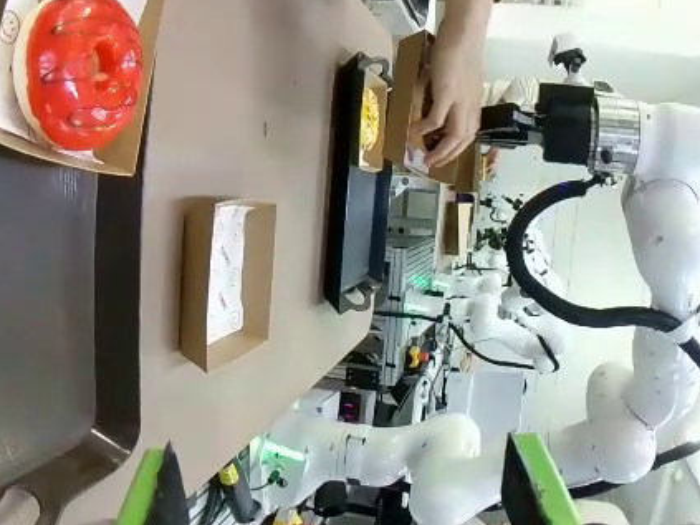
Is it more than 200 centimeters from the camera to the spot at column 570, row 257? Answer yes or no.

Yes

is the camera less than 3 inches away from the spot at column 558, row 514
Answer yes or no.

No

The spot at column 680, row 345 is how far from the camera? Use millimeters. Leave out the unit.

609

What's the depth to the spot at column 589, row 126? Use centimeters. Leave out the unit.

60.7

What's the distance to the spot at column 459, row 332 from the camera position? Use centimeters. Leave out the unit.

274.6

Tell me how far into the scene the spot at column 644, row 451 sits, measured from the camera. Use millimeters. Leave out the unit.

668

